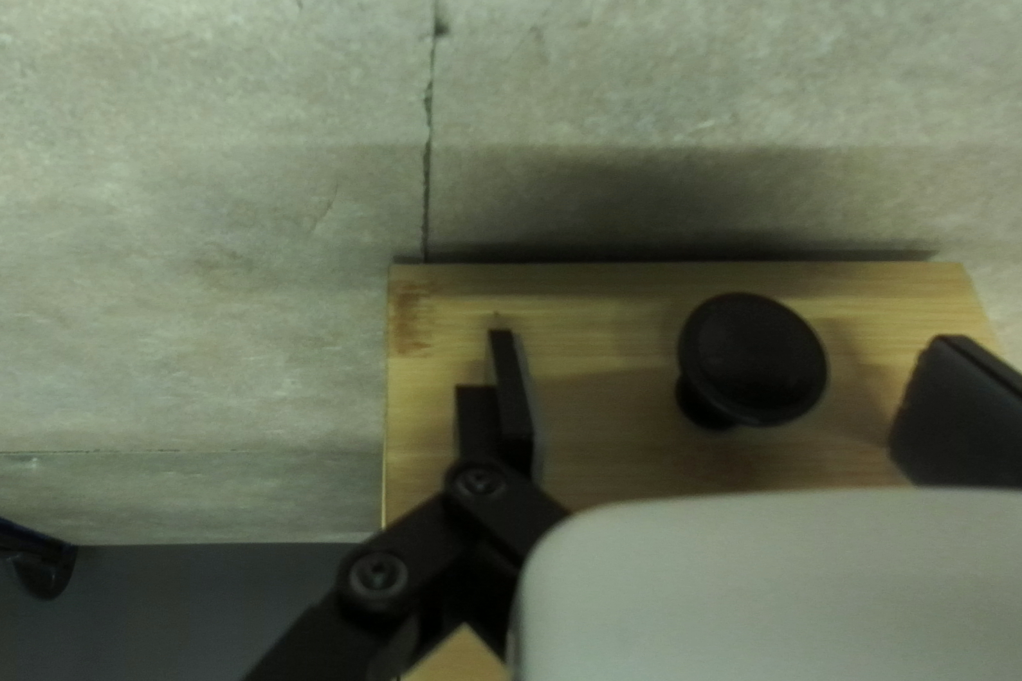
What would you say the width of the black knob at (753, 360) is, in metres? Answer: about 0.032 m
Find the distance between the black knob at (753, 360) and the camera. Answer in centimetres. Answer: about 15.3 cm
